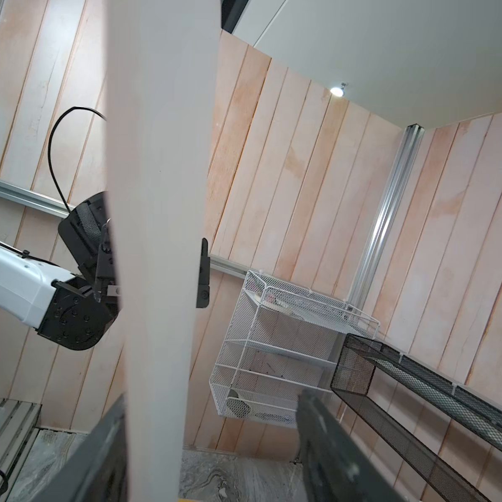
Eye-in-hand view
> How much should the hand move in the plane at right angles to the fingers to point right at the paper at pixel <160, 217>?
(A) left: 1.1 centimetres, up: 7.0 centimetres (B) left: 1.1 centimetres, down: 7.0 centimetres
A
> How far is the paper at pixel <160, 217> from where the picture was taken?
(A) 10.5 centimetres (B) 2.2 centimetres (C) 4.8 centimetres
C
